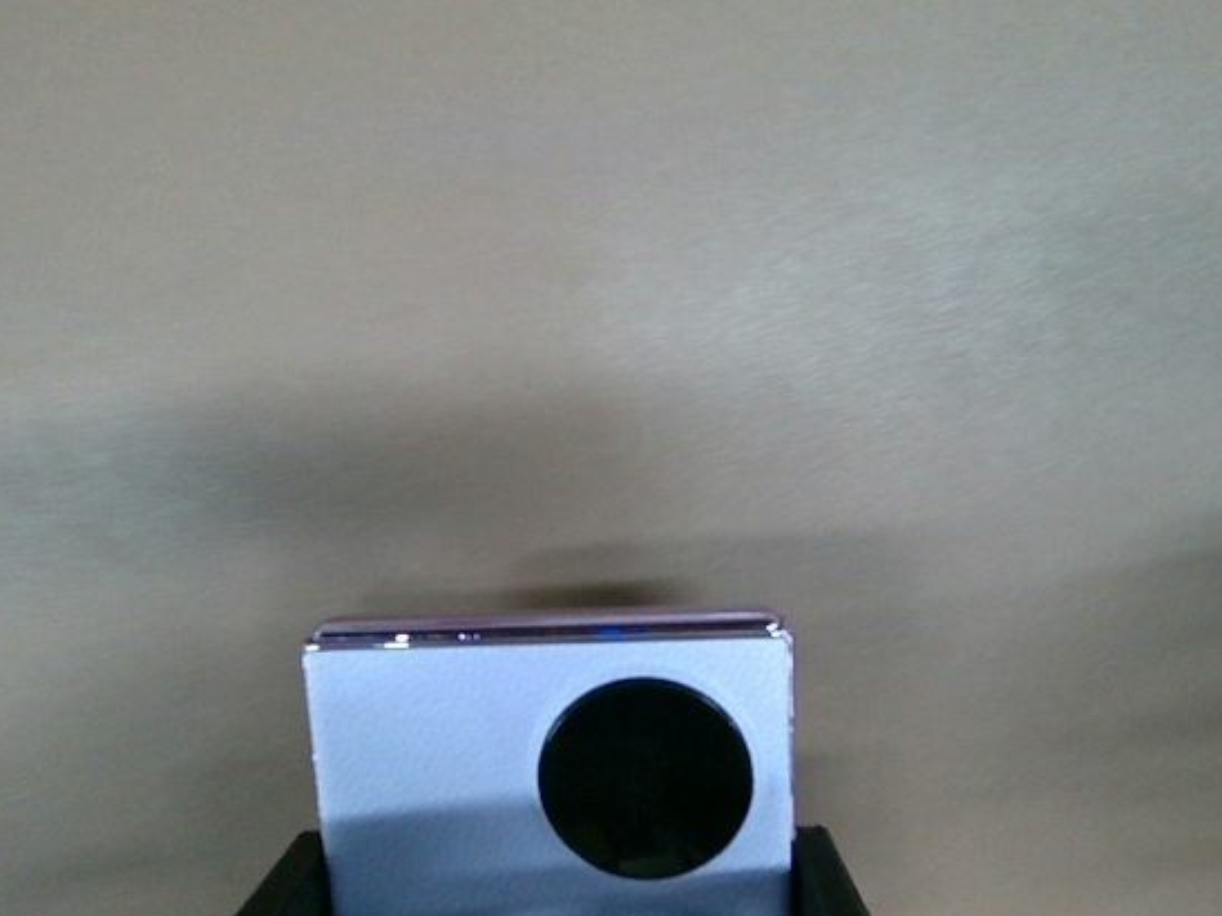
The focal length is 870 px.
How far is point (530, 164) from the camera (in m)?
0.167
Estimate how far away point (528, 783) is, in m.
0.128
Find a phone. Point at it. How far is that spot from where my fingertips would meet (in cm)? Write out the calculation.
Where the fingertips would meet: pixel (565, 854), depth ~ 16.4 cm
Phone: pixel (559, 803), depth ~ 12.7 cm
Forward = object depth - fingertip depth = 12.7 - 16.4 = -3.7 cm
Right of the fingertips ~ 0.2 cm
Down from the fingertips ~ -2.1 cm
Straight-line distance = sqrt(forward**2 + right**2 + down**2) = sqrt((-3.7)**2 + 0.2**2 + (-2.1)**2) = 4.3 cm
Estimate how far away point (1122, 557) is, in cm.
17.8
